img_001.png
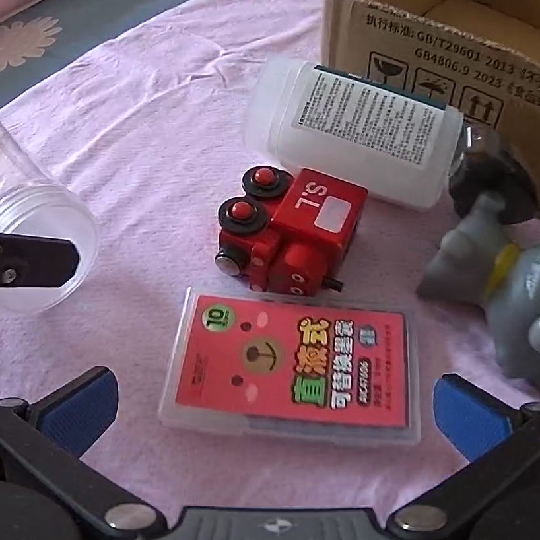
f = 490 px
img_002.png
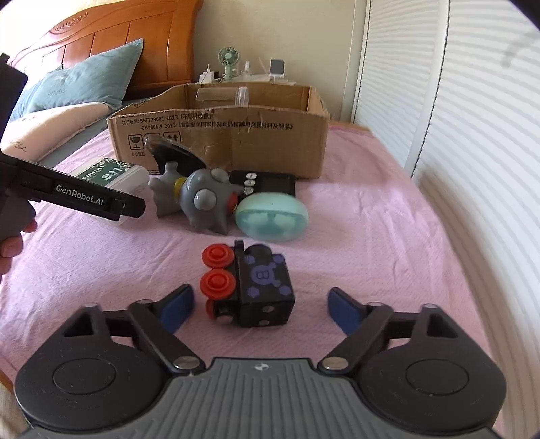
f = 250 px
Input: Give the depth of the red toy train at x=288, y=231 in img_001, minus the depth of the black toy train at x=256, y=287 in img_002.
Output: 51 mm
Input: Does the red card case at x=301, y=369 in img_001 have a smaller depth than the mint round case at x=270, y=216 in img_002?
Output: yes
